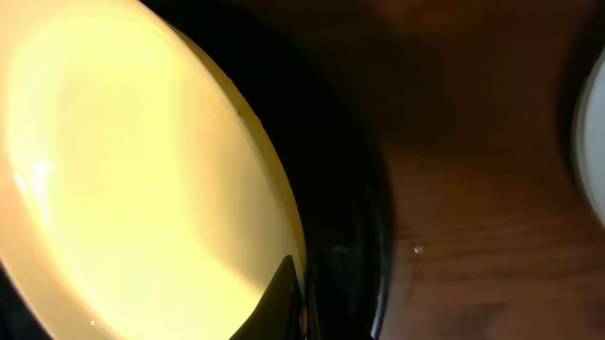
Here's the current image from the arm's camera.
Between the tray @ (345, 217) and the plate @ (142, 170), what's the distance?
Roughly 5.0 inches
What distance separates point (418, 229) from the camera?
Roughly 7.8 inches
If you measured from the camera, would the tray @ (345, 217) or the plate @ (142, 170) be closer?
The plate
what's the real distance point (355, 197) to point (570, 224)
Roughly 5.0 inches
How much distance separates the camera from point (355, 197)?
Roughly 8.0 inches
Estimate how far point (447, 24) lies from point (562, 153) in the physical scene.
Roughly 4.1 inches
